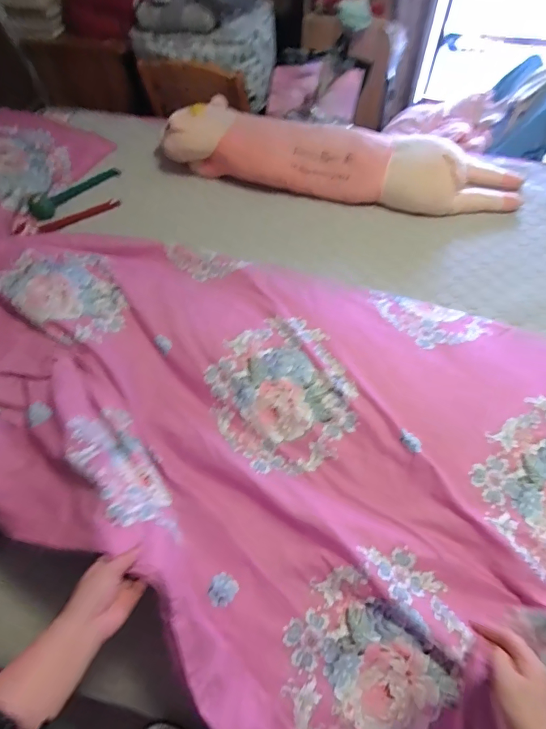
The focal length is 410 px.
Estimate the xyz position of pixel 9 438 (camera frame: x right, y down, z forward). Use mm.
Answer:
(-508, 143, 797)

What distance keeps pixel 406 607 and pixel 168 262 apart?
96.0 cm

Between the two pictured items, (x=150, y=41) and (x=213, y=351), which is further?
(x=150, y=41)

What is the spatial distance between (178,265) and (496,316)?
84.6 cm

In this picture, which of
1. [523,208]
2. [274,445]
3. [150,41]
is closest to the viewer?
[274,445]

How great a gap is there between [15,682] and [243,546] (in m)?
0.461

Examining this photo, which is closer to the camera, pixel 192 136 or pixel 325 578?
pixel 325 578

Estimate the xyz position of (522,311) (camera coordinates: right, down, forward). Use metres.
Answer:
(0.640, -0.136, 1.060)

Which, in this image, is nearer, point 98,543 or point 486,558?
point 98,543

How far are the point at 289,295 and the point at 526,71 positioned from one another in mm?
1536

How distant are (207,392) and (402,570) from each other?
0.537m

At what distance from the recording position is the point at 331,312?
40.09 inches

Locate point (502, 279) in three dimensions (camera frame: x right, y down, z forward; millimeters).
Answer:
(631, -232, 1135)

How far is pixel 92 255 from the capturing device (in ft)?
3.620

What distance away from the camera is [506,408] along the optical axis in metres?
0.876

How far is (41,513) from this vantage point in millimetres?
709

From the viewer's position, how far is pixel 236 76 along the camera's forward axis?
4.956 feet

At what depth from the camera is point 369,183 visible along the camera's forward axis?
128.5 cm

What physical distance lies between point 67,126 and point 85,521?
139.8 centimetres

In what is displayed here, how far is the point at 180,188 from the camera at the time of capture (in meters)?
1.404

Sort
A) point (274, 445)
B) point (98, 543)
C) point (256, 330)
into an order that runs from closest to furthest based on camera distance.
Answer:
1. point (98, 543)
2. point (274, 445)
3. point (256, 330)

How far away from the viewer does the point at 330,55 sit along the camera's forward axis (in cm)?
144.0

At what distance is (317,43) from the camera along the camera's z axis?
5.288 feet
